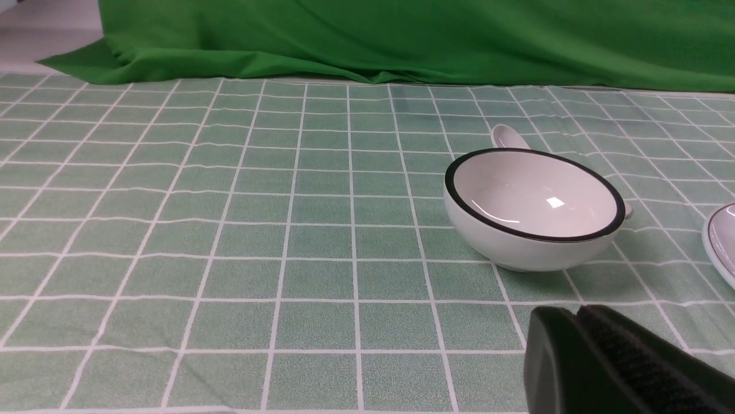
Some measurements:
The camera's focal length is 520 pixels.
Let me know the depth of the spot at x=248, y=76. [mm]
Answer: Its depth is about 603 mm.
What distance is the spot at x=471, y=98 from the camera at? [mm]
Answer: I'd say 594 mm.
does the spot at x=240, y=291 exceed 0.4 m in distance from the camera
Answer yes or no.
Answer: no
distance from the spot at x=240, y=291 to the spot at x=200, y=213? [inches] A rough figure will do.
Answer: About 4 in.
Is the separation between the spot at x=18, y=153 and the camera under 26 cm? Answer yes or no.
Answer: no
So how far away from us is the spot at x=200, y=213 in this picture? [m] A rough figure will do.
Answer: Depth: 0.39 m.
